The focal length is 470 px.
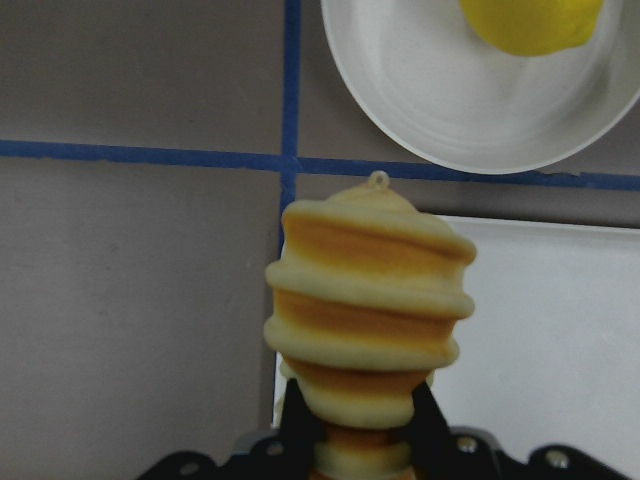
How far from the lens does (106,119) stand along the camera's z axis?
28.9 cm

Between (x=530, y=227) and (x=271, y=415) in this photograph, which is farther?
(x=271, y=415)

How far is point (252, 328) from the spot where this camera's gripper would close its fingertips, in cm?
16.5

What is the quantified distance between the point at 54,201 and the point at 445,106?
0.254 meters

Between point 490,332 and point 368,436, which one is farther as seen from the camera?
point 490,332

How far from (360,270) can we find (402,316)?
0.018 meters

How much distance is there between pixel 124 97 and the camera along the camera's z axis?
0.943 feet

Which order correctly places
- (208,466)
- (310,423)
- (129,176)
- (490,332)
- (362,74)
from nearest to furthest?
(208,466) < (310,423) < (362,74) < (129,176) < (490,332)

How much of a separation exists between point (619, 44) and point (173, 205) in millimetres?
290

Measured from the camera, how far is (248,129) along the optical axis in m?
0.292

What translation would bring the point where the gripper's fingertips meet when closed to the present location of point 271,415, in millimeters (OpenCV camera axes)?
(-47, 66, 166)

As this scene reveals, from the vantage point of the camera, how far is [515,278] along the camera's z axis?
312mm

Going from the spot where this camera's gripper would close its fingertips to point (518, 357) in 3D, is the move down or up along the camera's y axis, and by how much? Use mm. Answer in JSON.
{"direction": "down", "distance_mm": 24}

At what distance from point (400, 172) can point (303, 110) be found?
0.073m

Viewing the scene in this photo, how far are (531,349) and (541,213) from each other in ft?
0.309

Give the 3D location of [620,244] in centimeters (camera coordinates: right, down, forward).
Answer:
(19.8, 0.3, 30.8)

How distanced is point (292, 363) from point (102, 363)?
0.769 ft

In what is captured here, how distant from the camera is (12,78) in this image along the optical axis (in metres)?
0.284

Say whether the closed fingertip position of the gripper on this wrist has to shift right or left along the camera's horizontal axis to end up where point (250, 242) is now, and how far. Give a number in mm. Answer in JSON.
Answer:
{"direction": "left", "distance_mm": 59}

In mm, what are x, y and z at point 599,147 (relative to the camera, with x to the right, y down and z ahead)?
(179, -60, 300)

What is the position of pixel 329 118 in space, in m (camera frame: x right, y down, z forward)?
(0.005, -0.076, 0.292)

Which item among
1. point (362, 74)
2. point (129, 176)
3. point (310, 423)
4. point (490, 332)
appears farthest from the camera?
point (490, 332)

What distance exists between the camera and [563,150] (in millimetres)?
271

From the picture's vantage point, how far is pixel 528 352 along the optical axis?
32.1cm

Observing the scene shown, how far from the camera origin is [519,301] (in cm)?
31.5

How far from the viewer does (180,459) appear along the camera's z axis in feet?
0.346

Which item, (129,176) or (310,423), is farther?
(129,176)
